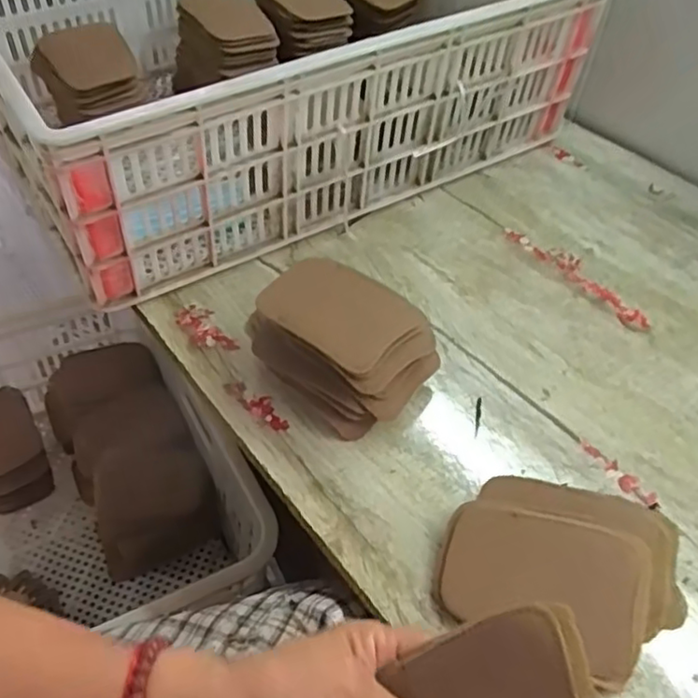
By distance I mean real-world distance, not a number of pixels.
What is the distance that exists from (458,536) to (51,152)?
0.398 meters

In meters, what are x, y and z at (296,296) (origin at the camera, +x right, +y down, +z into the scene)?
(-0.044, -0.042, 0.526)

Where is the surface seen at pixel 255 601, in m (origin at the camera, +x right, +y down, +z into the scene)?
(-0.068, 0.179, 0.458)

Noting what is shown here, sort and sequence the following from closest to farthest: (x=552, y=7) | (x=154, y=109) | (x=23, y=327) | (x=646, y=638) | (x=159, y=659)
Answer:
(x=159, y=659), (x=646, y=638), (x=154, y=109), (x=552, y=7), (x=23, y=327)

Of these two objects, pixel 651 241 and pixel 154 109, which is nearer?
pixel 154 109

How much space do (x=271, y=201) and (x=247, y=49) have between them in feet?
0.977

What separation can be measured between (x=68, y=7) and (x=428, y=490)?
707 mm

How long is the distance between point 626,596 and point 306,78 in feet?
1.494

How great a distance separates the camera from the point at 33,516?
2.688 ft

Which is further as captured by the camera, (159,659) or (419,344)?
(419,344)

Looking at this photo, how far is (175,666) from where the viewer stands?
0.309 meters

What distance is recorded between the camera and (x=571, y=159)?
0.828m

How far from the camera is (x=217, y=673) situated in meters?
0.306

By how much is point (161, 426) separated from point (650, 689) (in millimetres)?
590

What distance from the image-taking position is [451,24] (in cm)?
61.9

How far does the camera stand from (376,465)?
1.682 ft

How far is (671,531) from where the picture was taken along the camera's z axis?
49.4 centimetres

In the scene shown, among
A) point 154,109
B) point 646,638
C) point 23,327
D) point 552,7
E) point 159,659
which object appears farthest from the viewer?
point 23,327

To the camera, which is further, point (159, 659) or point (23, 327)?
point (23, 327)

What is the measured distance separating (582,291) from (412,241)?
175 mm

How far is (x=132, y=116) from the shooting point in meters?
0.476

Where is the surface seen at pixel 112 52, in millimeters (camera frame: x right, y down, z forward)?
(-287, -357, 774)

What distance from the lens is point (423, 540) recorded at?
0.471m
